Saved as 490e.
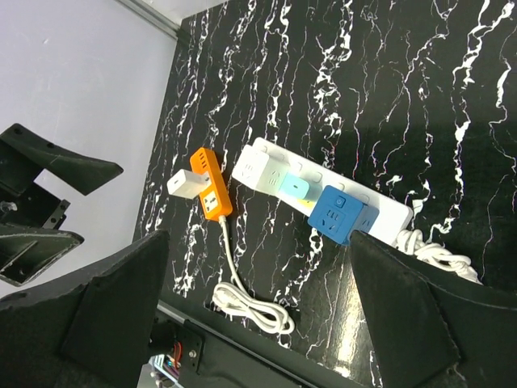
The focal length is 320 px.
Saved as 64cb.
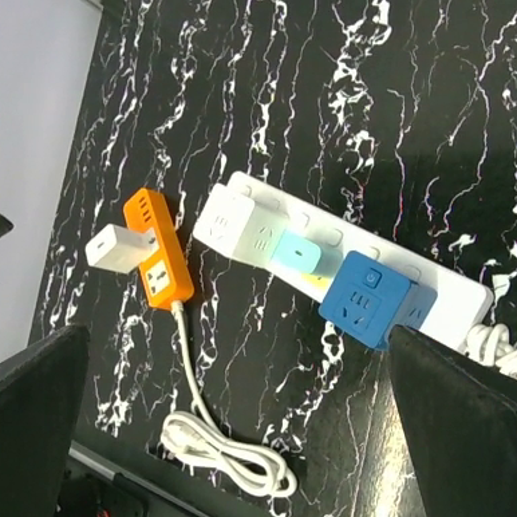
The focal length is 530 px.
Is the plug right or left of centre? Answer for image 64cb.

Right

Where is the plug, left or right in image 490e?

Right

